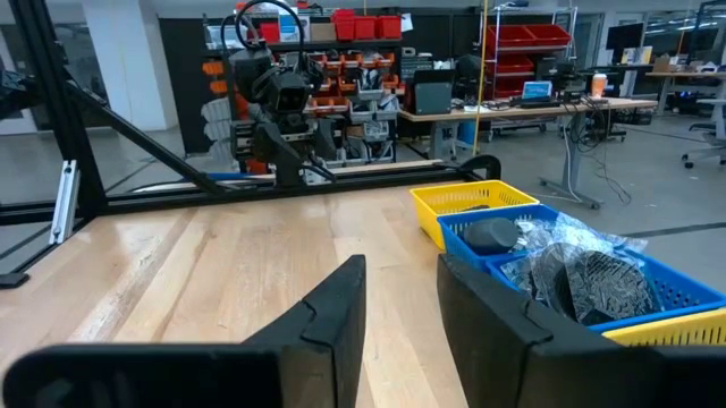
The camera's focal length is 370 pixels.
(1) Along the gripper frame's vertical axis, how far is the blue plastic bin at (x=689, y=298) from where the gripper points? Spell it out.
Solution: Down by twelve centimetres
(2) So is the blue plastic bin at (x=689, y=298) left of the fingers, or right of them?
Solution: Right
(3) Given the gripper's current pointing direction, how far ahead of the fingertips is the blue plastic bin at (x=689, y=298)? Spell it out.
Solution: Sixteen centimetres
